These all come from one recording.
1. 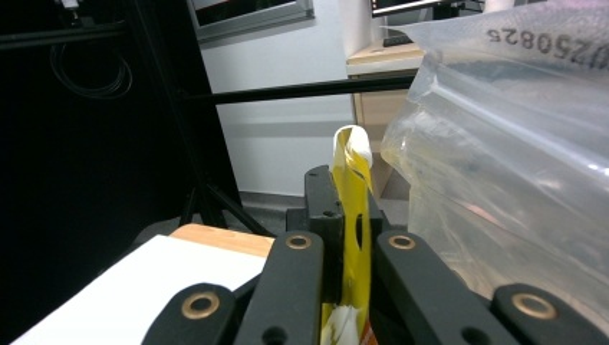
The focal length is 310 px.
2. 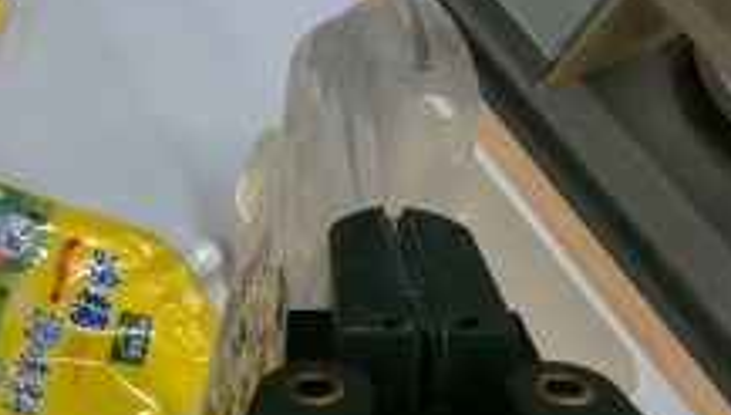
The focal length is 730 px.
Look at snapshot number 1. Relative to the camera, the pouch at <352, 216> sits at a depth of 0.08 meters.
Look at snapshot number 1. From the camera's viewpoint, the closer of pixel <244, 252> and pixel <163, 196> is pixel <244, 252>.
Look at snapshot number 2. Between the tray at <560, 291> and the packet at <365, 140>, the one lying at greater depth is the tray.
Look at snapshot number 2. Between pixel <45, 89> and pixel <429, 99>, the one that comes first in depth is pixel <429, 99>.
